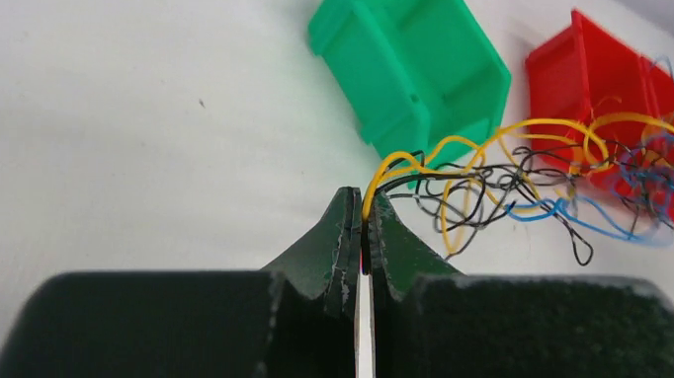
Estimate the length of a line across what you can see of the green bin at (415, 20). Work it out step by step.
Physical size ~ 13.2 cm
Opposite edges: (341, 87), (471, 13)
Size in pixels = sqrt((471 - 341)**2 + (87 - 13)**2) = 150 px
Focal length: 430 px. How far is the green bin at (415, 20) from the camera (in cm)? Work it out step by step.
Distance = focal length * physical size / size in pixels = 430 * 13.2 / 150 = 37.8 cm
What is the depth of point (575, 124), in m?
0.420
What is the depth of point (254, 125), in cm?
32.7
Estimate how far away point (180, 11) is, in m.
0.334
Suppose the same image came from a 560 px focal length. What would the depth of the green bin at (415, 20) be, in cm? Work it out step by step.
Distance = focal length * physical size / size in pixels = 560 * 13.2 / 150 = 49.3 cm
